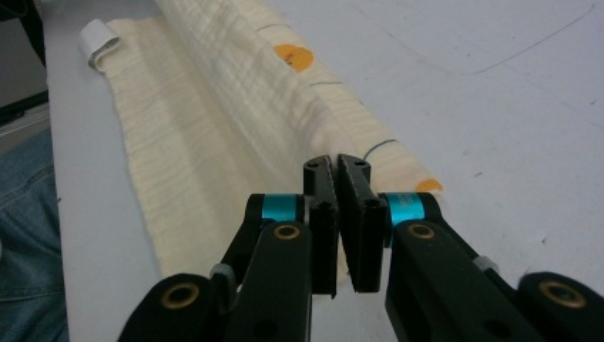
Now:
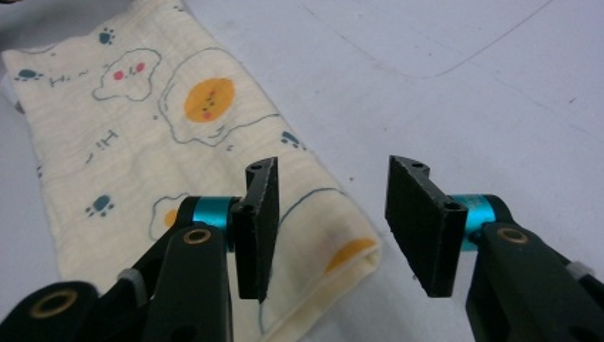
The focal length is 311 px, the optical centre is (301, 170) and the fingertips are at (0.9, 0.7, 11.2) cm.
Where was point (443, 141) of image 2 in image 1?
[479, 127]
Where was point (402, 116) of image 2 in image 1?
[443, 104]
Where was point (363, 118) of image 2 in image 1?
[408, 103]
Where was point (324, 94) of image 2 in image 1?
[372, 81]
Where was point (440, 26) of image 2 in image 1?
[478, 32]
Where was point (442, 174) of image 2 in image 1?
[477, 153]
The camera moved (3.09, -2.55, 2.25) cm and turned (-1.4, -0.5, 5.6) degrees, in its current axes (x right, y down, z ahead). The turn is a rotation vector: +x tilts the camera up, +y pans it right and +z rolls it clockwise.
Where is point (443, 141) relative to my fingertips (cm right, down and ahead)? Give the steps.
Same point in image 1: (479, 127)
Lens distortion: small
Without the rotation = (479, 127) rotated by (1.4, 0.5, -5.6) degrees = (478, 102)
Parallax in y = 102 − 141 = -39 px
Pixels from centre = 102 − 170 = -68 px
Depth = (focal length × move down − pixels from centre × move ahead) / parallax = (311 × (-2.55) − (-68) × 2.25) / (-39) = (-793.05 − (-153)) / (-39) = -640.05 / (-39) = 16.4 cm
Right of the camera = (x − centre x) × depth / focal length = (443 − 301) × 16.4 / 311 = 7.5 cm
Down from the camera = (y − centre y) × depth / focal length = (141 − 170) × 16.4 / 311 = -1.5 cm
From the fingertips = (right, down, depth) − fingertips = (7.5, -1.5, 16.4) − (0.9, 0.7, 11.2) = (6.6, -2.2, 5.2) cm
Would the fingertips close on that exact spot? no
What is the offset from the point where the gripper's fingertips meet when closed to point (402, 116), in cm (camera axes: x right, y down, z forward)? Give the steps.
Same point in image 1: (443, 104)
Lens distortion: small
Without the rotation = (443, 104) rotated by (1.4, 0.5, -5.6) degrees = (440, 82)
Parallax in x = 440 − 402 = 38 px
Pixels from centre = 440 − 301 = 139 px
Depth = (focal length × move right − pixels from centre × move ahead) / parallax = (311 × 3.09 − 139 × 2.25) / 38 = (960.99 − 312.75) / 38 = 648.24 / 38 = 17.1 cm
Right of the camera = (x − centre x) × depth / focal length = (402 − 301) × 17.1 / 311 = 5.6 cm
Down from the camera = (y − centre y) × depth / focal length = (116 − 170) × 17.1 / 311 = -3.0 cm
From the fingertips = (right, down, depth) − fingertips = (5.6, -3.0, 17.1) − (0.9, 0.7, 11.2) = (4.7, -3.7, 5.9) cm
Would the fingertips close on that exact spot? no
